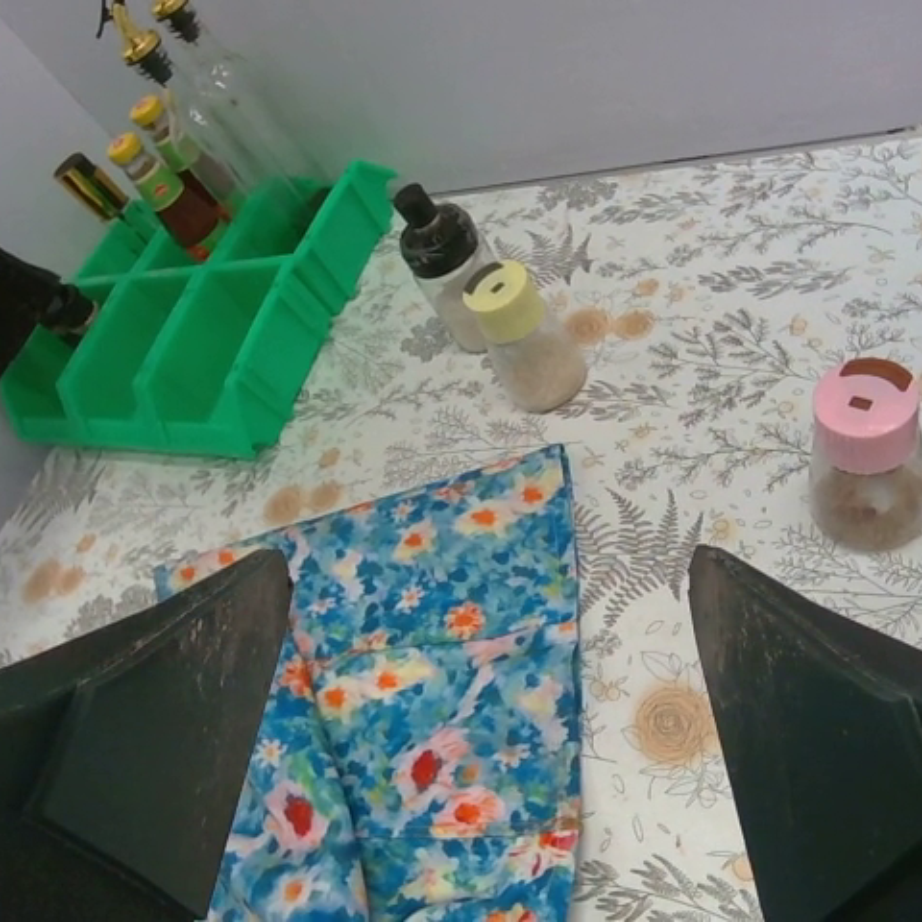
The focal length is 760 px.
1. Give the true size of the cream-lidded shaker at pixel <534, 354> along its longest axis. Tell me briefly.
Roughly 11.4 centimetres at its longest.
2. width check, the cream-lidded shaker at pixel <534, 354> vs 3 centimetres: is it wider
Yep
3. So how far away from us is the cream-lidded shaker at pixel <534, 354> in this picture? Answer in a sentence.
The cream-lidded shaker at pixel <534, 354> sits about 52.8 centimetres away.
